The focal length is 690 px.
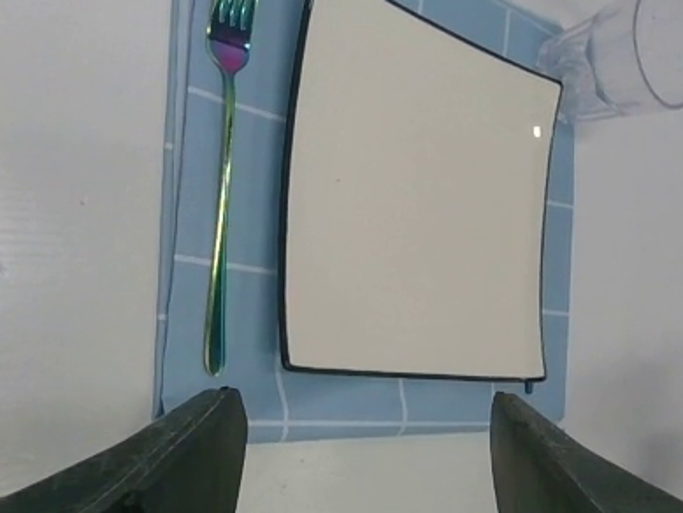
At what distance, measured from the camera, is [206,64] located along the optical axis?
356 millimetres

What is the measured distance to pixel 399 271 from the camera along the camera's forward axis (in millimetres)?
404

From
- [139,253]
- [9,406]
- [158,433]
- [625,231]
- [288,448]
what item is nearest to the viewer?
[158,433]

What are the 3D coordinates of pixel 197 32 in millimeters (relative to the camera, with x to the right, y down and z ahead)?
(-70, -109, 355)

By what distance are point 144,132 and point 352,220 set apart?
11.7cm

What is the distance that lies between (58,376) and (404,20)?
270 millimetres

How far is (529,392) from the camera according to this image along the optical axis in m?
0.478

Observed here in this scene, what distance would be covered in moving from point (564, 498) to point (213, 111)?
0.306 m

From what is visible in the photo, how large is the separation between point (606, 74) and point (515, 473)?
0.407 meters

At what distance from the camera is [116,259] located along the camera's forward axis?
325 millimetres

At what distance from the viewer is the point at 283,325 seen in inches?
13.78

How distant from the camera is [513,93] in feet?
1.523

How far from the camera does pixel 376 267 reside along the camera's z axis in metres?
0.395

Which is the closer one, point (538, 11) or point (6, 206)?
point (6, 206)

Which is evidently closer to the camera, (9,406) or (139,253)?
(9,406)

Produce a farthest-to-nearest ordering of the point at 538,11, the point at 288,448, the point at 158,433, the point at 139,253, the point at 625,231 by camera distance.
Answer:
the point at 625,231 → the point at 538,11 → the point at 288,448 → the point at 139,253 → the point at 158,433

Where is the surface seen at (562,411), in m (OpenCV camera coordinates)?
(0.168, 0.117, 0.503)

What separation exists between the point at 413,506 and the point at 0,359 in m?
0.254

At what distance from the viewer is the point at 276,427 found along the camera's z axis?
0.354 meters

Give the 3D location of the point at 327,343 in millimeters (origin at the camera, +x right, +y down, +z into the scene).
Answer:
(-7, 47, 367)

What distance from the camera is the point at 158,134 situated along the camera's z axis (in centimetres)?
34.1

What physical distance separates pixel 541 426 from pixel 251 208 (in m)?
0.268

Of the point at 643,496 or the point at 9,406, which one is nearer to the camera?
the point at 643,496
